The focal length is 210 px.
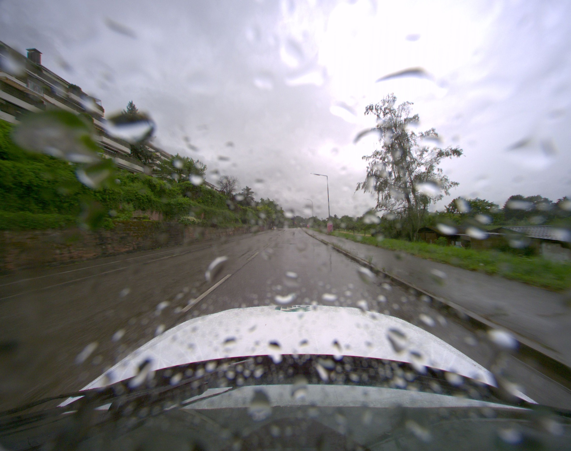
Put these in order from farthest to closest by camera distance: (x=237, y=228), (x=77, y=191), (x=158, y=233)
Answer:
1. (x=237, y=228)
2. (x=158, y=233)
3. (x=77, y=191)

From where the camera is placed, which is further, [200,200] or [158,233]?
[200,200]

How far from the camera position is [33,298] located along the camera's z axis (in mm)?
3074

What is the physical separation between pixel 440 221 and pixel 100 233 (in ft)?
108

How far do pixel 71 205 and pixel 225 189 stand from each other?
1196 inches

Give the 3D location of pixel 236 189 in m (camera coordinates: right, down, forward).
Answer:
(-9.39, -6.15, 37.99)

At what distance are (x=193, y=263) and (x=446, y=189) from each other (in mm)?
24476

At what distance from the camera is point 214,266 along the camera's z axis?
856 centimetres

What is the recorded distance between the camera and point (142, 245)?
13355mm

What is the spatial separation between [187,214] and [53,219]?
1268 cm

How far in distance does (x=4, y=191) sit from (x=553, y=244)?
2316cm

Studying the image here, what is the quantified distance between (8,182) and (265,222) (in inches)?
2508

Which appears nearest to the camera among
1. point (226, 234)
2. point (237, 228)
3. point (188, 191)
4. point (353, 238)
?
point (353, 238)

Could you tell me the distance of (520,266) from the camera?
5147 millimetres

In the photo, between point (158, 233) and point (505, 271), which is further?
point (158, 233)

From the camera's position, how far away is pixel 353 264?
27.2 feet

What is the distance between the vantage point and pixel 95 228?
10.4 meters

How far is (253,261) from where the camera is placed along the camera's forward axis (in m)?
9.27

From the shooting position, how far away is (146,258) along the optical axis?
1048 cm

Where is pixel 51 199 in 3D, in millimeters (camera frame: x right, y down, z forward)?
(-10102, -1041, 9063)

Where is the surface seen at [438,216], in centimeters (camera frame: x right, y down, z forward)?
(1953, -104, 2803)

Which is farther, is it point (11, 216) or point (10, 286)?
point (11, 216)

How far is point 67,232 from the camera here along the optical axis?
9055mm
